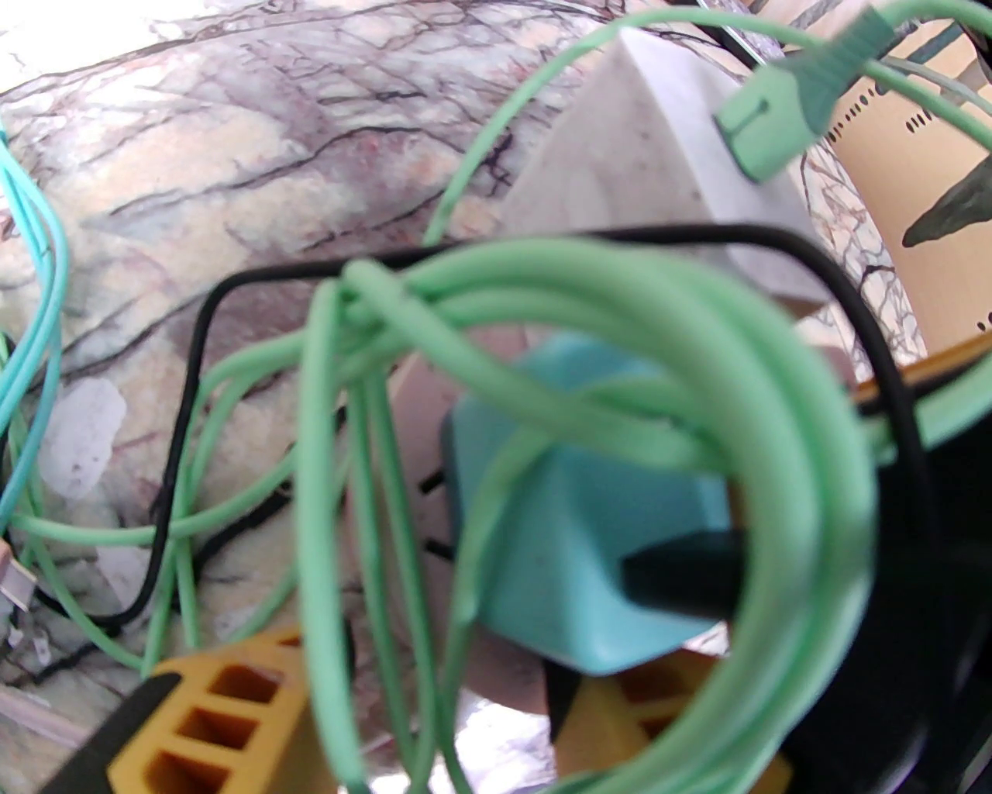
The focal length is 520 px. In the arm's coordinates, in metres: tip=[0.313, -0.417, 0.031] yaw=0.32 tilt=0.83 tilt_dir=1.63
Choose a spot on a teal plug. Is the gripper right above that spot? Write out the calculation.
Teal plug: at (558, 536)
Where the gripper would land: (426, 621)
Offset right in the picture: about 0.001 m
Offset up in the picture: about 0.015 m
Picture right, in the arm's axes = (cos(yaw), sin(yaw)) = (cos(0.32), sin(0.32)) = (0.949, 0.315)
Picture up, in the arm's axes = (-sin(yaw), cos(yaw)) = (-0.315, 0.949)
Move = offset right * picture right + offset up * picture up = 0.001 * (0.949, 0.315) + 0.015 * (-0.315, 0.949) = (-0.004, 0.015) m
Goal = tip + move = (0.313, -0.417) + (-0.004, 0.015) = (0.309, -0.402) m
Distance to move = sqrt((-0.004)^2 + 0.015^2) = 0.016 m
Lined up (within 0.02 m)? 0.016 < 0.02, so yes
